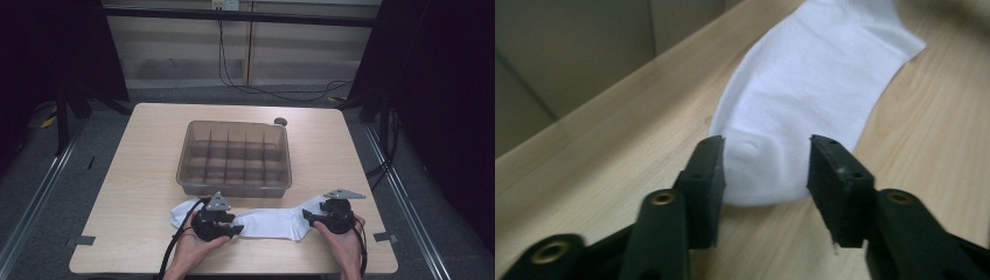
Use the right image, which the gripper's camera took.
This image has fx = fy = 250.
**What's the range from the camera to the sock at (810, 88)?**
About 0.154 m.

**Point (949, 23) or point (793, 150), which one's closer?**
Point (793, 150).

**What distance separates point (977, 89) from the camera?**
About 0.191 m.

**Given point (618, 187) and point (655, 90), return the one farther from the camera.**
Point (655, 90).

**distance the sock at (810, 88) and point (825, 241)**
About 0.087 m.

